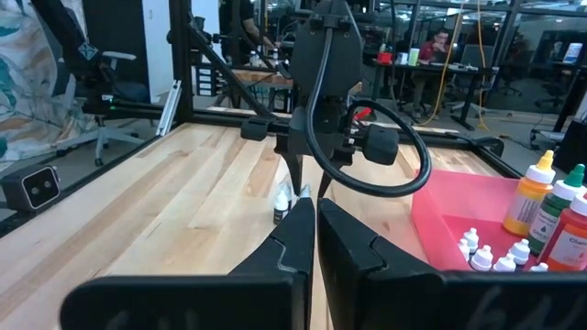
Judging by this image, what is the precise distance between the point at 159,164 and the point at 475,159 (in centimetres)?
66.6

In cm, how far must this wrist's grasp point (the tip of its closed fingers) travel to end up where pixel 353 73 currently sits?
17.4

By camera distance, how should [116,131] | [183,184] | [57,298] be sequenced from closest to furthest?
[57,298]
[183,184]
[116,131]

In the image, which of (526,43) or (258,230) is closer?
(258,230)

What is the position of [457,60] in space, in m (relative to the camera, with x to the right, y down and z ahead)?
(1.955, -1.248, 3.516)

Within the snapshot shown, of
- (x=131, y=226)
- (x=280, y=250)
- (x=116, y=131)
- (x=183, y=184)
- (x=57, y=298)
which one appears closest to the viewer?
(x=280, y=250)

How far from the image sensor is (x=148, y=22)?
8.826 feet

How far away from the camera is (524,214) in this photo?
0.390 metres

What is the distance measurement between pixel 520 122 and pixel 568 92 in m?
0.560

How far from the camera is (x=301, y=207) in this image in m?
0.096

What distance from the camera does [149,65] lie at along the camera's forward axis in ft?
9.090

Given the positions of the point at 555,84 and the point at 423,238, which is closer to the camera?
the point at 423,238

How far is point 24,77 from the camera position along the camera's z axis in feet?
7.338

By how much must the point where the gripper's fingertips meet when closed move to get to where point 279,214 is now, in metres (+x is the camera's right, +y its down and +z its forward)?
(-0.028, 0.044, 0.276)

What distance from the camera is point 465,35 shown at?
134.59 inches

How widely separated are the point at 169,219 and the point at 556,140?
13.780 feet

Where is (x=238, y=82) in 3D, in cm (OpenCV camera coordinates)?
(-13.9, -21.3, 76.4)

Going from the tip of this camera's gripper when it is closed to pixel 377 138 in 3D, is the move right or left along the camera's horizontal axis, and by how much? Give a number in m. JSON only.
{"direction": "right", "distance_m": 0.085}

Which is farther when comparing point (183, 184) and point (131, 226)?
point (183, 184)

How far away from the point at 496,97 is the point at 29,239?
4674 millimetres

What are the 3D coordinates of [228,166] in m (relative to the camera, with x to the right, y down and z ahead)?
(-0.116, 0.002, 0.545)

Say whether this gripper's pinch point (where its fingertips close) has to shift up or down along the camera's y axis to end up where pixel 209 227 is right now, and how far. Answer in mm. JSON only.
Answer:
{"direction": "down", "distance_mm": 60}

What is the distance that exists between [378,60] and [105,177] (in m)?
3.429

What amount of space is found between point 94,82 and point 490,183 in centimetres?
97.5

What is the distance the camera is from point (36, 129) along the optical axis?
2.322 m

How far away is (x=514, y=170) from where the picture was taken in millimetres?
583

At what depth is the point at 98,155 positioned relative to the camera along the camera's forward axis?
7.514 ft
